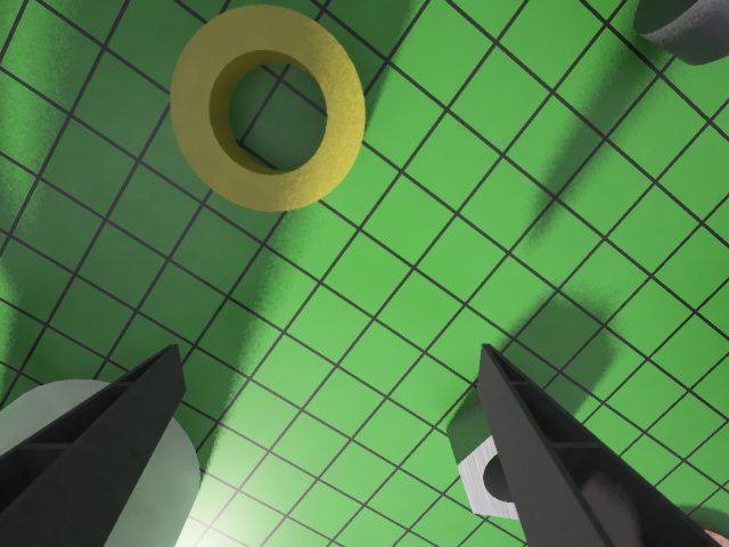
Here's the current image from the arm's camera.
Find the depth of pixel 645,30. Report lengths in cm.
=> About 12 centimetres.
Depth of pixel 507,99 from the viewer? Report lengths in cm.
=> About 13 centimetres.
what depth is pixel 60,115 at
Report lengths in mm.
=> About 134 millimetres.
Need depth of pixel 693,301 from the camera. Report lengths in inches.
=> About 6 inches.
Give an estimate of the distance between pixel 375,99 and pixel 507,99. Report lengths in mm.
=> About 41 millimetres.
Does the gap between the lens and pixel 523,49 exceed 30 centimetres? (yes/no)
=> No.
